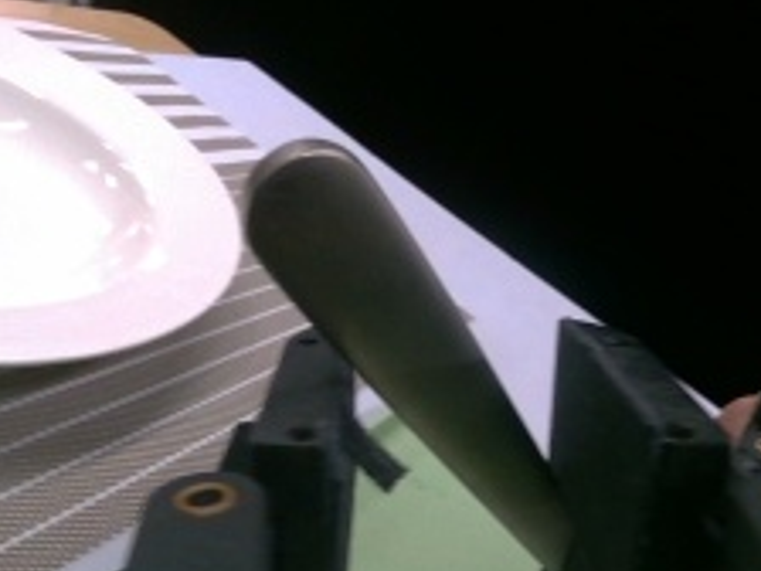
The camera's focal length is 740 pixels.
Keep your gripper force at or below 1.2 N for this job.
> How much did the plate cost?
I can't tell from the photo.
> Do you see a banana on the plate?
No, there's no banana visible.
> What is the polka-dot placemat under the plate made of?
The placemat is striped, not polka-dot; its material isn't certain.
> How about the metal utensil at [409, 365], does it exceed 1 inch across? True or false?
false
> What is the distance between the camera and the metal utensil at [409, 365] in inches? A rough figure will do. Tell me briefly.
Roughly 3 inches.
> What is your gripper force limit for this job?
1.2 N
